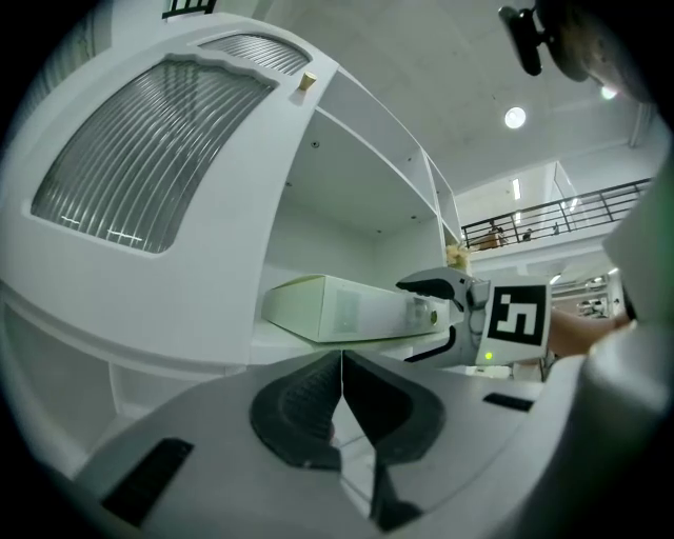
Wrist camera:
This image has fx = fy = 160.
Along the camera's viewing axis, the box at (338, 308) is 13.8 cm out.
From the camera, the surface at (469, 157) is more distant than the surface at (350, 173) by 236.9 cm.
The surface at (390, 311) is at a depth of 17.9 cm.
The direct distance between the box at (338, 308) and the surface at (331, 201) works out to 33.0 cm.
